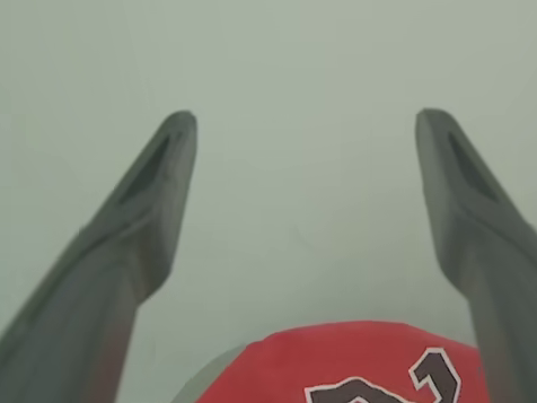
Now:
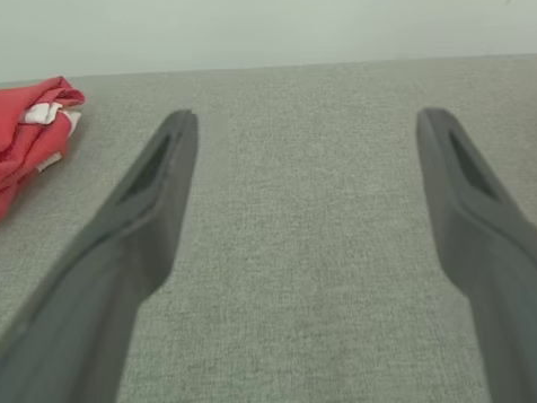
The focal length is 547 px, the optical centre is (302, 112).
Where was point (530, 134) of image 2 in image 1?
out of view
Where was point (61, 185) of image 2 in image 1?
out of view
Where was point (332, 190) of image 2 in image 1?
out of view
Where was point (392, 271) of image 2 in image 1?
out of view
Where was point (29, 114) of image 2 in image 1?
out of view
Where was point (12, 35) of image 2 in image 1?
[314, 271]
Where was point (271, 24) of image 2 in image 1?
out of view
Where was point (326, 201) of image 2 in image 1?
out of view
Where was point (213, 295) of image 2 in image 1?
out of view
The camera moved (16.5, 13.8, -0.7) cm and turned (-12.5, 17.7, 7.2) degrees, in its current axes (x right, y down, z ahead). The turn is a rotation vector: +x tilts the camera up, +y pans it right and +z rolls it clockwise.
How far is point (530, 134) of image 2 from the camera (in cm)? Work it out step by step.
In image 1: out of view, so can't triangulate
Depth by eye ≈ 34.4 cm
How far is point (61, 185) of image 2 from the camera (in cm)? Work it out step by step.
In image 1: out of view, so can't triangulate
Depth by eye ≈ 32.1 cm
